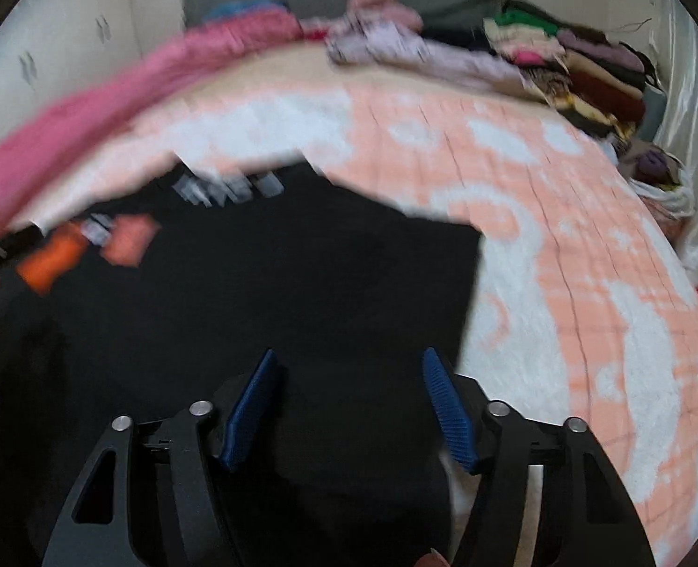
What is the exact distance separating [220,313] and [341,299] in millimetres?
66

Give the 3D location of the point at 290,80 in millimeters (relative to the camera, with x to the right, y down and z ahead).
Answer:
(-131, -454, 518)

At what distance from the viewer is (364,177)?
0.769 feet

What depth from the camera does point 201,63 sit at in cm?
65.6

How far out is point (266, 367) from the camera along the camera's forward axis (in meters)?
0.103

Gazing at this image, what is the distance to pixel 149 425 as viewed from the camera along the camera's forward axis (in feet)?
0.216

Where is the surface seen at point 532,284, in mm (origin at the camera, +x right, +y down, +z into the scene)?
(118, 1, 160)

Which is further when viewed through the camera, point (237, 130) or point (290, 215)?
point (237, 130)

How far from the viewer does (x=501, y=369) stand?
0.128 metres

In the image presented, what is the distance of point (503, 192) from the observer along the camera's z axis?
22.4cm

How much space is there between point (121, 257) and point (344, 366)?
0.185m

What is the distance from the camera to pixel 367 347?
5.23 inches

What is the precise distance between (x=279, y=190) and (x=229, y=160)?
0.120 m

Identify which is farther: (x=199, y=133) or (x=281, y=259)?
(x=199, y=133)

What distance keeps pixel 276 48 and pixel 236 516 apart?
1.561 metres

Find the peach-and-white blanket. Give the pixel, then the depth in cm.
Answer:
[560,208], 21.4 cm

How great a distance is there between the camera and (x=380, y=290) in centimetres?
15.1

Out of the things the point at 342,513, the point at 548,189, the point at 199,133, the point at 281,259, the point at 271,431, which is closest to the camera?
the point at 342,513
